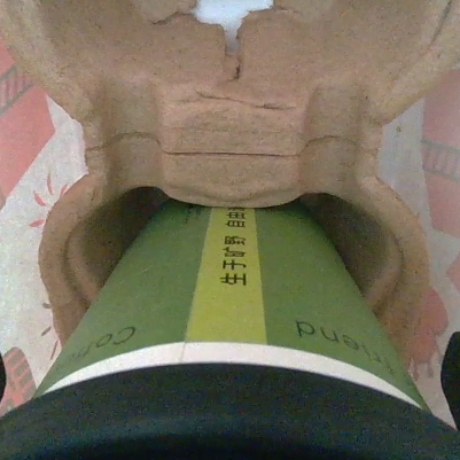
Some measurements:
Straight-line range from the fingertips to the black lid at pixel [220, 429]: 0.044 metres.
